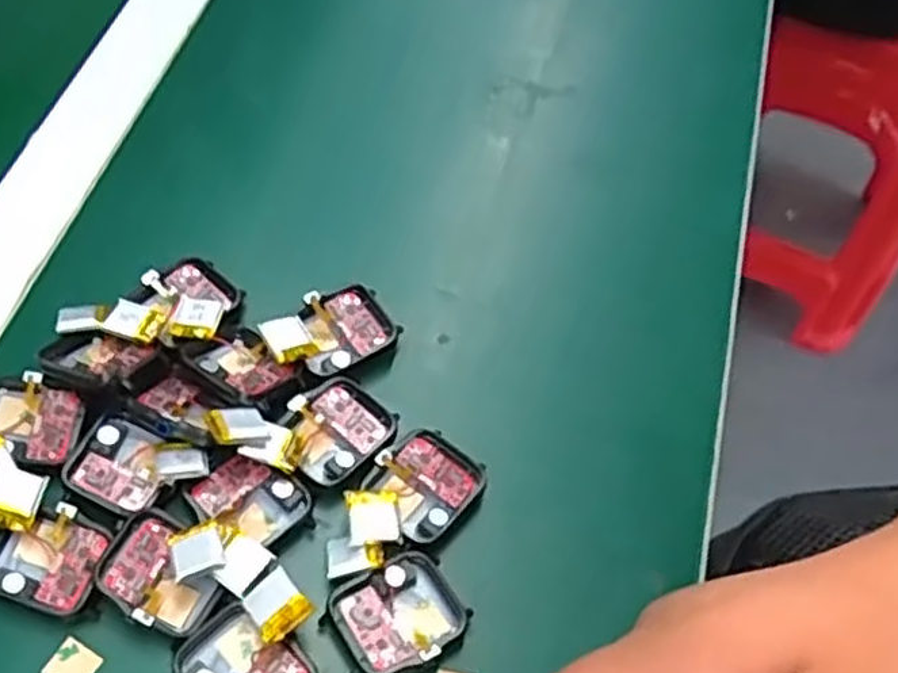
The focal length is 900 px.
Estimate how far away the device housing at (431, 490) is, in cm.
34.3
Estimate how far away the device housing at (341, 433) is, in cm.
35.3
